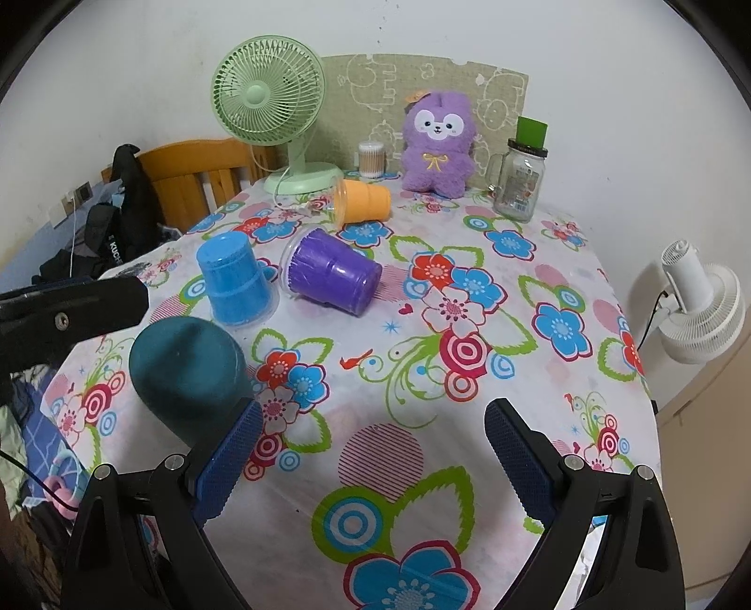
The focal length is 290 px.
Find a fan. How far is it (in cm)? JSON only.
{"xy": [270, 83], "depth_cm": 32.2}
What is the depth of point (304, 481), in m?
0.175
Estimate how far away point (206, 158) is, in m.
0.623
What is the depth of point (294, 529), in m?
0.150
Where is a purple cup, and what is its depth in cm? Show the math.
Location: (322, 270)
Edges: (313, 300), (346, 243)
Size in pixels = √((346 - 313)² + (300 - 243)²) = 66 px
True size ≈ 6.1 cm
Depth = focal length · true size / size in pixels = 290 · 6.1 / 66 = 26.8 cm
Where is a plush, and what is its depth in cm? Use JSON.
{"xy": [439, 130], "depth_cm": 43.1}
